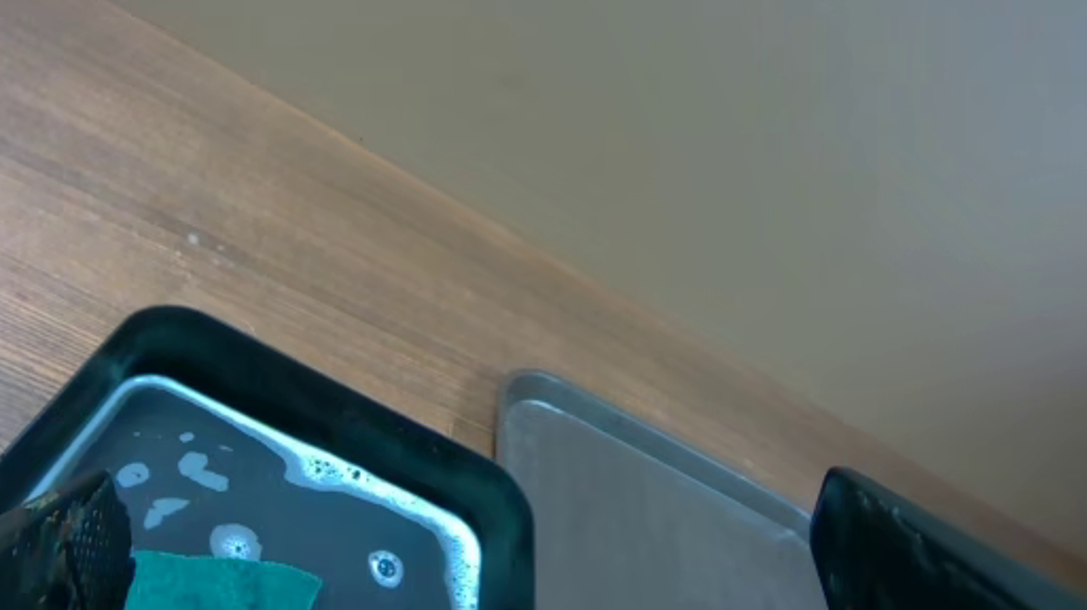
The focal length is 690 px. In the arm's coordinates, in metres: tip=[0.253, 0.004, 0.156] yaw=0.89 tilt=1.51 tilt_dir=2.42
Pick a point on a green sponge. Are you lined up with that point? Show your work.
Green sponge: at (200, 598)
Spot straight below the gripper: below the picture
Offset right in the picture ≈ -0.010 m
Offset up in the picture ≈ 0.061 m
Picture right, in the arm's axes = (cos(yaw), sin(yaw)) = (cos(0.89), sin(0.89)) = (0.629, 0.777)
Picture up, in the arm's axes = (-sin(yaw), cos(yaw)) = (-0.777, 0.629)
Move = offset right × picture right + offset up × picture up = -0.010 × (0.629, 0.777) + 0.061 × (-0.777, 0.629) = (-0.054, 0.031) m
Goal = tip + move = (0.253, 0.004) + (-0.054, 0.031) = (0.199, 0.035) m
Distance to move = √((-0.054)² + 0.031²) = 0.062 m
Lined up (within 0.02 m)? 0.062 ≥ 0.02, so no
